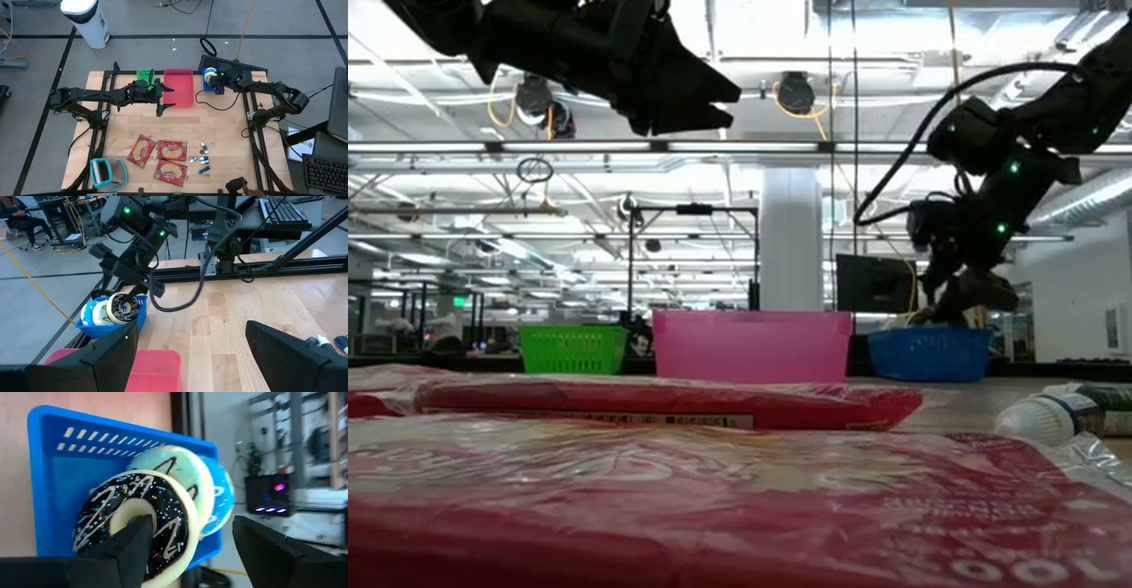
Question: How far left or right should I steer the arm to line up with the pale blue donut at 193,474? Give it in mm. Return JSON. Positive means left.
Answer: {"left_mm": -3}

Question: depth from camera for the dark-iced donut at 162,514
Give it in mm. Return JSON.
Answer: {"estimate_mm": 105}

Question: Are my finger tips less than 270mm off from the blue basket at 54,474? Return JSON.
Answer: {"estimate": true}

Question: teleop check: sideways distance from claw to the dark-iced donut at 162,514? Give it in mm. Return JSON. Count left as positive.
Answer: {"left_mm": 18}

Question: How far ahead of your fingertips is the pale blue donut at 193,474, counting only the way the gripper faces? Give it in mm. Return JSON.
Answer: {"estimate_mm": 29}

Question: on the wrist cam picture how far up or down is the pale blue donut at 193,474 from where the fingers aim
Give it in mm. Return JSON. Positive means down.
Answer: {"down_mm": -22}

